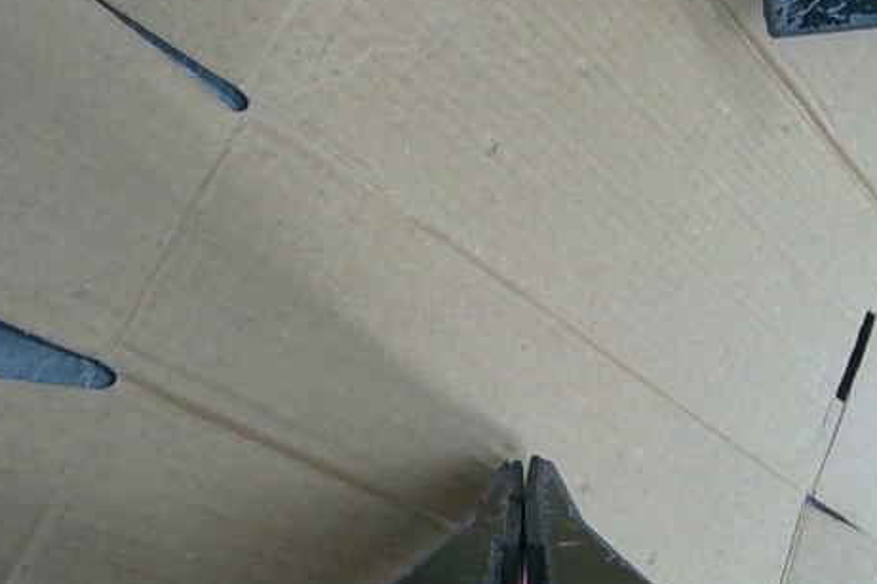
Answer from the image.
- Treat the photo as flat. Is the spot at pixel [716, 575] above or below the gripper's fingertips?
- The spot at pixel [716, 575] appears below the gripper's fingertips in the photo.
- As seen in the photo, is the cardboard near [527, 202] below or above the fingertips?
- In the photo, the cardboard near [527, 202] is above the fingertips.
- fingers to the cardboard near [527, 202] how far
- Distance is 0.057 m.
